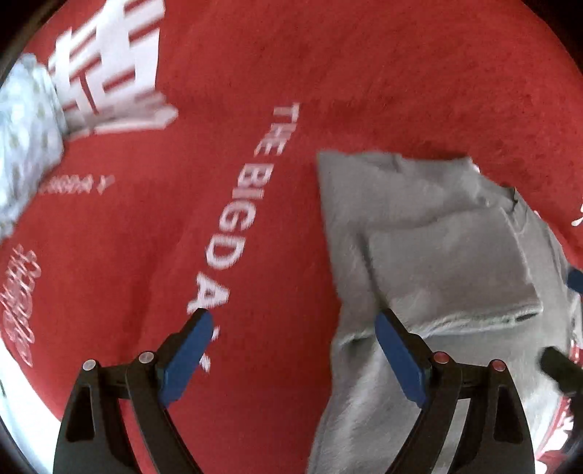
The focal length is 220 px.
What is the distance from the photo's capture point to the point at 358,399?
105 millimetres

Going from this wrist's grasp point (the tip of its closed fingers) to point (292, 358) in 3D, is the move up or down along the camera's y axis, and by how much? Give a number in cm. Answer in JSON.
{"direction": "down", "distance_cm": 4.3}

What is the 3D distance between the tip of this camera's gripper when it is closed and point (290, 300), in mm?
34

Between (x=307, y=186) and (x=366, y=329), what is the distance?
147 millimetres

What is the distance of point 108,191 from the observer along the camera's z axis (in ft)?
0.710

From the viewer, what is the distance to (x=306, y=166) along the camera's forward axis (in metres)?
0.227

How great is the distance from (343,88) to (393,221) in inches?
6.78

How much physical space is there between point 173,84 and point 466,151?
16.61 inches

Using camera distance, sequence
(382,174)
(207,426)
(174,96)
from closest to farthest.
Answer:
(207,426) → (382,174) → (174,96)

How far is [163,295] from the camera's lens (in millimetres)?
176

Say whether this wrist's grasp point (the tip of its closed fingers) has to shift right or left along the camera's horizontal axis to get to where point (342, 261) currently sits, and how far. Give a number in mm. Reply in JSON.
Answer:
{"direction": "right", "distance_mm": 35}

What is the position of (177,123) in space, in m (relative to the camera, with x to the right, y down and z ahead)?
(-0.177, -0.196, 0.279)

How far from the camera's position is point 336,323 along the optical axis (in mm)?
153

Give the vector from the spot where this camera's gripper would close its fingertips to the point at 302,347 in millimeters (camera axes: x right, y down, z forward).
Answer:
(8, 35, 17)

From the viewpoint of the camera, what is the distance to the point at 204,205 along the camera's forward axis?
0.216 meters

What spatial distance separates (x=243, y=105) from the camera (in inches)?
10.26

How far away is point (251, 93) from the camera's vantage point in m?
0.251

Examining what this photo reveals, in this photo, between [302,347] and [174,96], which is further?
[174,96]

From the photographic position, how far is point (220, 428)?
4.88 inches

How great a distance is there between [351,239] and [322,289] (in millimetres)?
43

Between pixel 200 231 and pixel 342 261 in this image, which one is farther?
pixel 200 231

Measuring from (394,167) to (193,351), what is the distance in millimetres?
223

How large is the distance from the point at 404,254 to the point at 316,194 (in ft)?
0.334

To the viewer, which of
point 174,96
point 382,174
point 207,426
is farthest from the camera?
point 174,96

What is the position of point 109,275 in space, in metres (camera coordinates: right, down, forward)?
(-0.194, 0.028, 0.181)

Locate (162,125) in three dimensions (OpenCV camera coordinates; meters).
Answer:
(-0.204, -0.195, 0.275)

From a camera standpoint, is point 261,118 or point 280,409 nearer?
point 280,409
